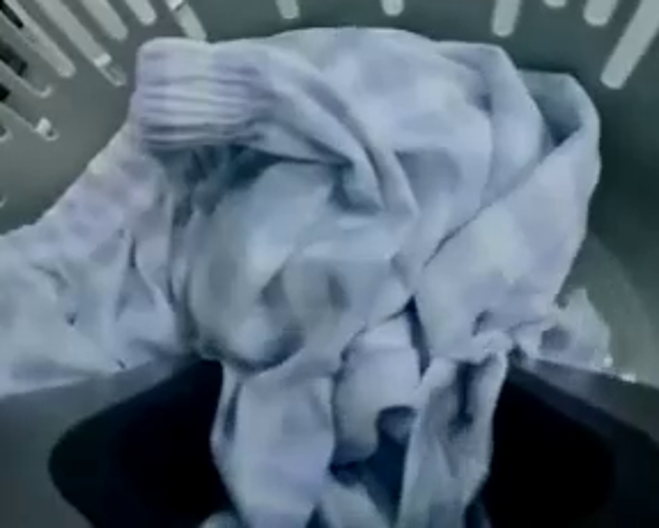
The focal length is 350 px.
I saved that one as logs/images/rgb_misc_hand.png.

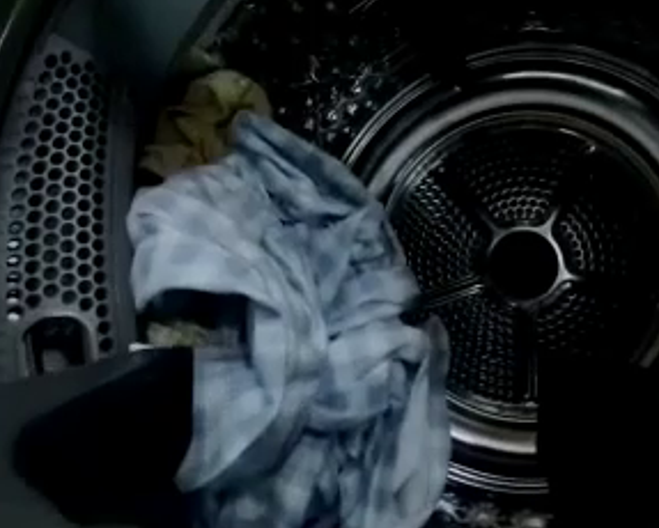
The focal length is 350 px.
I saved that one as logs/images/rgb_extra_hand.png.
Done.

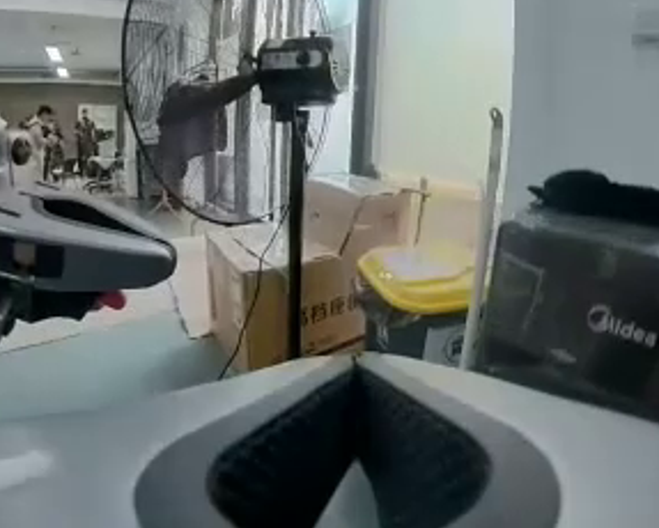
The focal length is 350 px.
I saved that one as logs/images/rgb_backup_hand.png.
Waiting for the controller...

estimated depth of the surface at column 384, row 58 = 148 centimeters
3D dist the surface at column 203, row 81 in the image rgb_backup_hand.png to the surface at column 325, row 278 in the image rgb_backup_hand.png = 78 centimeters
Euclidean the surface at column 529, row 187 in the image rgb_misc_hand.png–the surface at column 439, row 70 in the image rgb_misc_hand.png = 4 centimeters
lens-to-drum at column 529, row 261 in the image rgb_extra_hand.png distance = 41 centimeters
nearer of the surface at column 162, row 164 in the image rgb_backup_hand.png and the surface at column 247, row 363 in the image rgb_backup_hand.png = the surface at column 162, row 164 in the image rgb_backup_hand.png
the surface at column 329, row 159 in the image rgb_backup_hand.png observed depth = 202 centimeters
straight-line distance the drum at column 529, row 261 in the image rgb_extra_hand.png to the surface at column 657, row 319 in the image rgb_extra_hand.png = 19 centimeters
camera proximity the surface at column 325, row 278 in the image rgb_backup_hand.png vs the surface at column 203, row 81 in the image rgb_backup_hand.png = the surface at column 203, row 81 in the image rgb_backup_hand.png
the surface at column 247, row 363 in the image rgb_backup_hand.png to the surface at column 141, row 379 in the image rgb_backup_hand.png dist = 42 centimeters
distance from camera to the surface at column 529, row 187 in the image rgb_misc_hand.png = 9 centimeters
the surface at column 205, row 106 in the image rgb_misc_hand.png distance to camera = 9 centimeters
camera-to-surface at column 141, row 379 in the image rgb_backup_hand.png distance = 121 centimeters
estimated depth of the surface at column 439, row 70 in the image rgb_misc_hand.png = 9 centimeters
